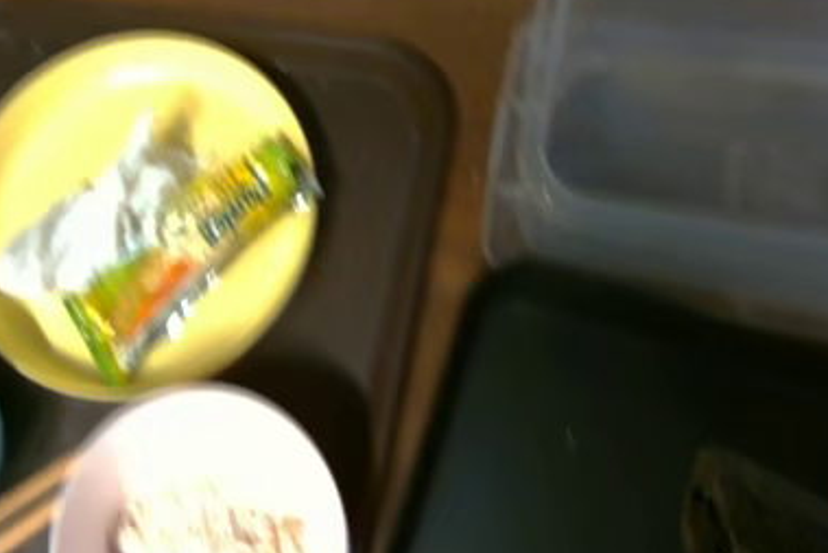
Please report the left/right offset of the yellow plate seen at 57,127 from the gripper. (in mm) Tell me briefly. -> Roughly 140 mm left for the yellow plate seen at 57,127.
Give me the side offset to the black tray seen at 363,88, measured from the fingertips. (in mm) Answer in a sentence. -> My estimate is 20 mm right.
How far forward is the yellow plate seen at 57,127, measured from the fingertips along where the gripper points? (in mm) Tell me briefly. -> About 293 mm, forward only.
